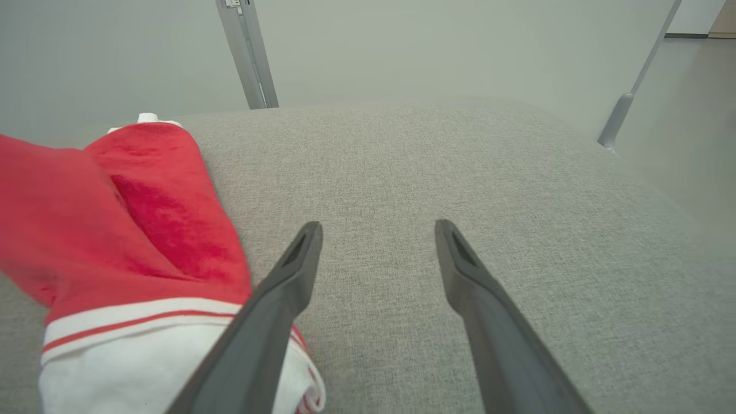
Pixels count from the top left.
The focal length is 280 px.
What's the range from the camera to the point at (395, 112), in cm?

Roughly 36.8 centimetres

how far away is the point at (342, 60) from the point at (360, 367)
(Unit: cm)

Roughly 64.7 centimetres

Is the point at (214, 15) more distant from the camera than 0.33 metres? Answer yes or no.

Yes

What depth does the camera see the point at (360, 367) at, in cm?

Roughly 14.9 centimetres

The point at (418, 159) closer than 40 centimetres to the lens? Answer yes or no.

Yes

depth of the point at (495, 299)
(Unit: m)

Roughly 0.074 metres

